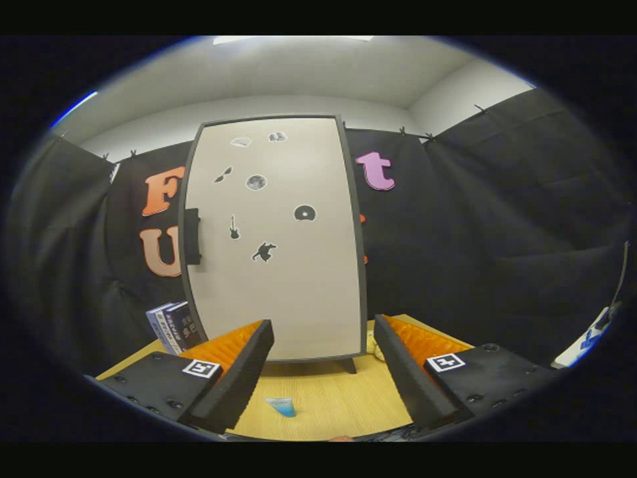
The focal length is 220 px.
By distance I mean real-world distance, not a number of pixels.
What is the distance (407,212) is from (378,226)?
198 mm

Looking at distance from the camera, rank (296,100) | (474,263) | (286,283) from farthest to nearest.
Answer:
(296,100) → (474,263) → (286,283)

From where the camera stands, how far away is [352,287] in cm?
45.1

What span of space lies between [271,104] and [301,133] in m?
1.801

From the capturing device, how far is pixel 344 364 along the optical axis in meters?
0.543

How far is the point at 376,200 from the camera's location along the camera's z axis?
1.089 metres

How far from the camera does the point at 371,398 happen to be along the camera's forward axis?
39.0cm

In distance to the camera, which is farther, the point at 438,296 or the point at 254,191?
the point at 438,296

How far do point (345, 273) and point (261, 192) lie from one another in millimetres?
269

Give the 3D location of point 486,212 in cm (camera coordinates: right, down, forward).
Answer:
(84.9, -16.4, 85.1)

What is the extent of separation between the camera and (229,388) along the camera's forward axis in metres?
0.060

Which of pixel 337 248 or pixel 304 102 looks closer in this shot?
pixel 337 248

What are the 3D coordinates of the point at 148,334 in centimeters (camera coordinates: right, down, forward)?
(-103.2, 64.9, 88.0)

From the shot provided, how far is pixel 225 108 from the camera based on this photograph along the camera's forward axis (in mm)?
1593

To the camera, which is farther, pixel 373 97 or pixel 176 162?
pixel 373 97

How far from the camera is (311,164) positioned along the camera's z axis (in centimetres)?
46.1

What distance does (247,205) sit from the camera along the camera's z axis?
1.450 ft

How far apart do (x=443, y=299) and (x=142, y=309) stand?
5.819ft

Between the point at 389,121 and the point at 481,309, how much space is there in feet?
6.912

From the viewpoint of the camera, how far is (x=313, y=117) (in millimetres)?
482

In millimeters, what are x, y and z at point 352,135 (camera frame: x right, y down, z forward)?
(194, -701, 1131)

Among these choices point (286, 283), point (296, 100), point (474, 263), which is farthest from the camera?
point (296, 100)

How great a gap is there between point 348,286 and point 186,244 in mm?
375
